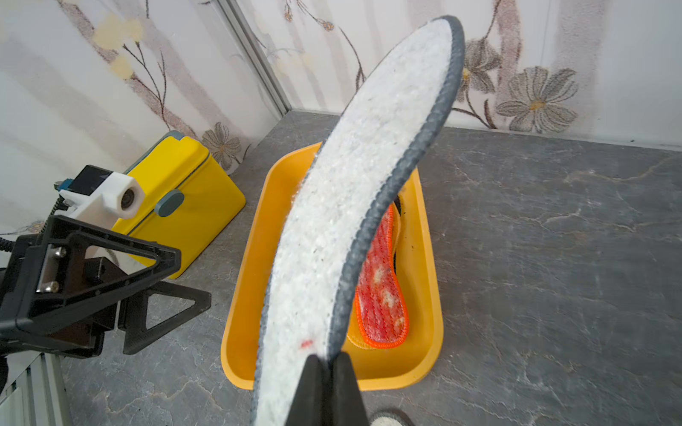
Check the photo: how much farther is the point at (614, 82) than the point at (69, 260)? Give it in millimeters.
roughly 208 mm
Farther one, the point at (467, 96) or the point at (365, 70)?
the point at (365, 70)
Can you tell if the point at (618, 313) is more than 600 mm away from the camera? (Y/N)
N
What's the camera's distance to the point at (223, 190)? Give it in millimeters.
roughly 538 mm
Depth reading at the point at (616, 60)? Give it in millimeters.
roughly 365 mm
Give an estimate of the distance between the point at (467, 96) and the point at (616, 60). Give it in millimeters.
roughly 176 mm
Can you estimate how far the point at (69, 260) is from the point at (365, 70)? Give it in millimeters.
roughly 545 mm
